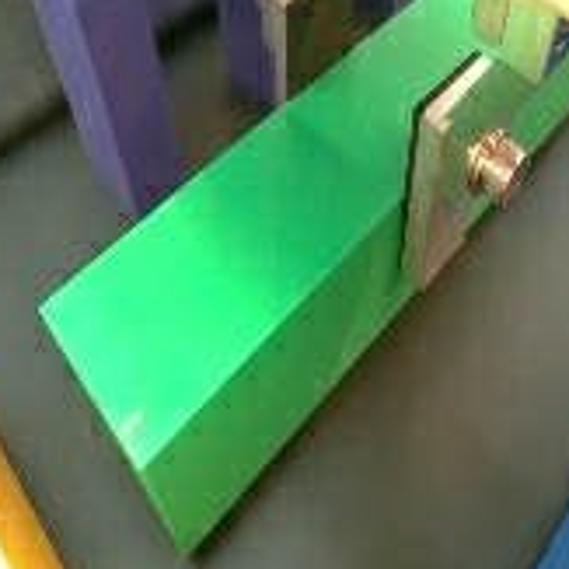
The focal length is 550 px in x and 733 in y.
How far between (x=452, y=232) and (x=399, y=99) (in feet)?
0.12

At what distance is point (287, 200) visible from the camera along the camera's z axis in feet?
0.48

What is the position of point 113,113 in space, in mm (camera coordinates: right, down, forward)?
(-49, -37, 163)

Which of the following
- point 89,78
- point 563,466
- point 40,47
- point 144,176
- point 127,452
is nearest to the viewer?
point 127,452

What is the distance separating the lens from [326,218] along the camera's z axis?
14.4 centimetres

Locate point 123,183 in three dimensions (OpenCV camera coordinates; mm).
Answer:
(-51, -24, 181)

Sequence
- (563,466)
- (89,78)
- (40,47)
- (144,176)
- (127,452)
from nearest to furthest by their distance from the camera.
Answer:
(127,452), (563,466), (89,78), (144,176), (40,47)

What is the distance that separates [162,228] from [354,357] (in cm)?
6.5

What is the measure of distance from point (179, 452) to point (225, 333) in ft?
0.07

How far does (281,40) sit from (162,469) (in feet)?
0.31

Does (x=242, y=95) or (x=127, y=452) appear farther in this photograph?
(x=242, y=95)

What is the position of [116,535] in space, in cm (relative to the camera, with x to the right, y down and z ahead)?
(-4.2, 4.8, 14.0)

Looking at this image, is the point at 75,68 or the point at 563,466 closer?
the point at 563,466

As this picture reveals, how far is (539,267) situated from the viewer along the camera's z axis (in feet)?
0.56

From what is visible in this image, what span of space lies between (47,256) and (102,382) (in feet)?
0.26

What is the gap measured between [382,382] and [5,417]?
0.11 m

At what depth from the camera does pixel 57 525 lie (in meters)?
0.14

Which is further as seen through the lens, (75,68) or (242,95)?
(242,95)

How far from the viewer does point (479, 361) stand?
0.15m

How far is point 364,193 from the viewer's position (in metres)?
0.15

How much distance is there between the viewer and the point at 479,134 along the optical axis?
0.12 meters

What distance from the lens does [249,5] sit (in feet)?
0.64

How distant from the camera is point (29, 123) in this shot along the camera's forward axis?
21.8 centimetres
